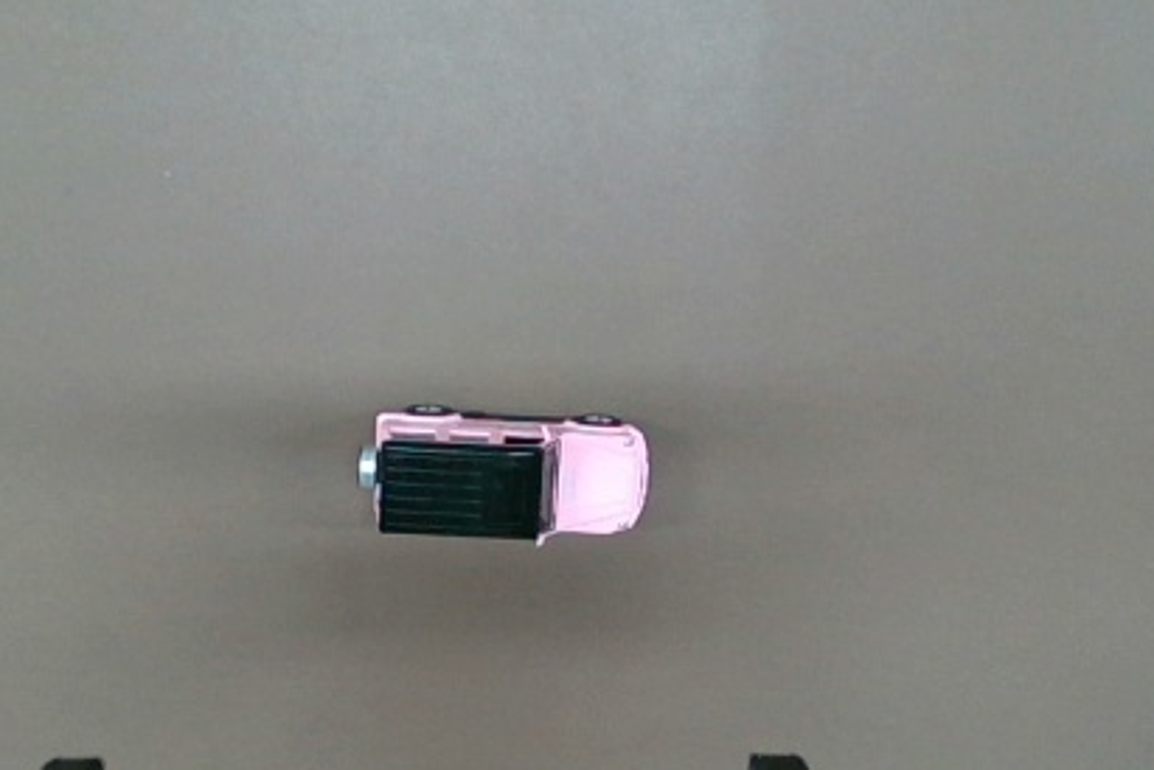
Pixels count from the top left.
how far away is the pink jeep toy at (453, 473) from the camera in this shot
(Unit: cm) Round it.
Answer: roughly 47 cm
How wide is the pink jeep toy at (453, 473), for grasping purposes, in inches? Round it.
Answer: roughly 2 in
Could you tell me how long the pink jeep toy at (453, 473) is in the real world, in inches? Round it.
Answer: roughly 5 in
